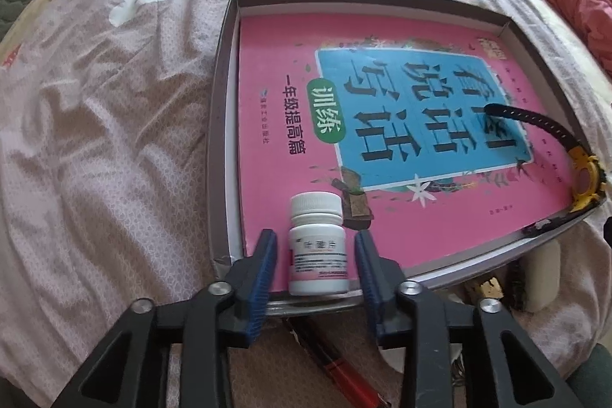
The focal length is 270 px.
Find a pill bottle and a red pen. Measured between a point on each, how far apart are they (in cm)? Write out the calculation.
Pill bottle: pixel (316, 235), depth ~ 11.2 cm
Red pen: pixel (352, 385), depth ~ 9.8 cm
Difference in the image plane ~ 7.8 cm
Depth difference = 11.2 - 9.8 = 1.4 cm
Straight-line distance = sqrt(difference in the image plane**2 + depth difference**2) = sqrt(7.8**2 + 1.4**2) = 7.9 cm
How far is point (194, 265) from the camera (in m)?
0.127
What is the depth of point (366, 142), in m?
0.164
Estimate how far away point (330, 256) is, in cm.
10.9
